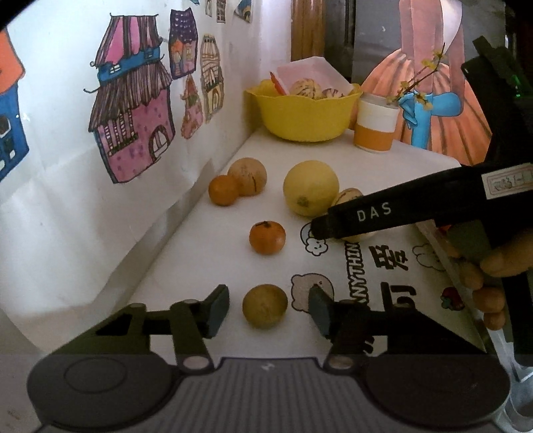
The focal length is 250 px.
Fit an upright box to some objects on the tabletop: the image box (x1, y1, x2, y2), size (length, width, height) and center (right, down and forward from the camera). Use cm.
- tan round fruit: [242, 284, 288, 329], [2.7, 2.1, 2.3], [-0.1, 5.9, 14.6] cm
- brown round fruit: [249, 221, 286, 255], [2.7, 1.8, 2.3], [0.1, 2.0, 20.2] cm

